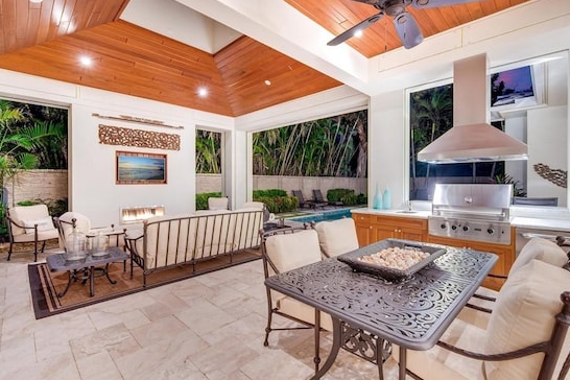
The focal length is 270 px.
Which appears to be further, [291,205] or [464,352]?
[291,205]

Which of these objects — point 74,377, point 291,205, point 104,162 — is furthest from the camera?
point 291,205

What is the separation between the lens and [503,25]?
2.74 m

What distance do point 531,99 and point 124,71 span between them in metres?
6.81

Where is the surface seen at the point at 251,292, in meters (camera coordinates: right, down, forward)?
(-0.39, 1.22, 3.28)

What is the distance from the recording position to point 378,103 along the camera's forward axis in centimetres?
447

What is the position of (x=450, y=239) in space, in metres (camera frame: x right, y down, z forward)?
(2.06, 0.61, 3.24)

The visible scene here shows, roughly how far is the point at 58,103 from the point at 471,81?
273 inches

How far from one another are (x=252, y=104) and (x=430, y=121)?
4.14 m

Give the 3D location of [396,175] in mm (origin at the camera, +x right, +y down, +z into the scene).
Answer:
(1836, -235, 4314)

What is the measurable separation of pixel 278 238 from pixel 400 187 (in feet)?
9.62

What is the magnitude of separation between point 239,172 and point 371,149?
4412 millimetres

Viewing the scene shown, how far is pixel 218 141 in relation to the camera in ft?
33.6

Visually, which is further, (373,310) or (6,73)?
(6,73)

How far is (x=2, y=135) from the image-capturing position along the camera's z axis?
246 inches

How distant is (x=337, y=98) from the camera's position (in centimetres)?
517

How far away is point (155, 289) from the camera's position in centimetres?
344

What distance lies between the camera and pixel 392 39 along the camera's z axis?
11.1 feet

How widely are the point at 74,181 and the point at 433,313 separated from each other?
6.43 m

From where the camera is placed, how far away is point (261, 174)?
12180 mm

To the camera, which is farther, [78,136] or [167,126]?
[167,126]

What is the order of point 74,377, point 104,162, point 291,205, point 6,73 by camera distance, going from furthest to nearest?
point 291,205
point 104,162
point 6,73
point 74,377

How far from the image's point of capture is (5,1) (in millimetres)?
2968
